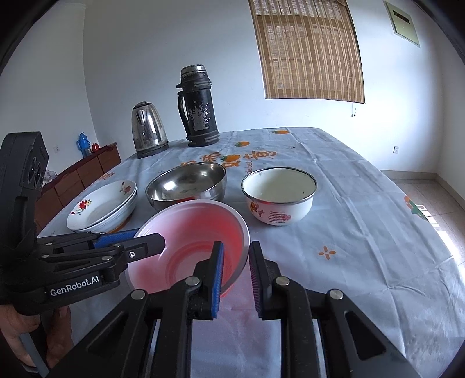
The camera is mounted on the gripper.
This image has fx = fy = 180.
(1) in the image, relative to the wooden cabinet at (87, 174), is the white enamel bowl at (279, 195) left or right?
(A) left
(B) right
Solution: B
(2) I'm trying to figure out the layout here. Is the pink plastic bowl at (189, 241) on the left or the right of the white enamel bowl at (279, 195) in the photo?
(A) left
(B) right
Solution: A
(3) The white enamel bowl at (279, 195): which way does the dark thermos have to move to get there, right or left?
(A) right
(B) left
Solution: A
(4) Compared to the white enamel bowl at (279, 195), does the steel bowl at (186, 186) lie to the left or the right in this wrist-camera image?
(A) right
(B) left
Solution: B
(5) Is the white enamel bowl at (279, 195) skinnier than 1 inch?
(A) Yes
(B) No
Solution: B
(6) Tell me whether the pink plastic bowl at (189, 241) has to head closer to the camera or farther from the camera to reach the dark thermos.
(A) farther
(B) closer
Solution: A
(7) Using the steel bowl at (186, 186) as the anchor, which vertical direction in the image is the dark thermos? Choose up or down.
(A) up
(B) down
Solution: A
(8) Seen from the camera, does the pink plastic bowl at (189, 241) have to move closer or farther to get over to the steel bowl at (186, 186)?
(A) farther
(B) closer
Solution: A
